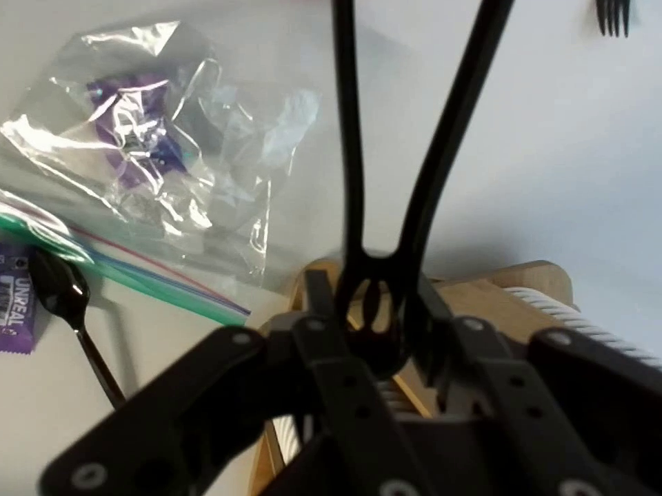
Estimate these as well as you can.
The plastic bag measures 16 centimetres across.
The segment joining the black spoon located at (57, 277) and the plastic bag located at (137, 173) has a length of 8 centimetres.
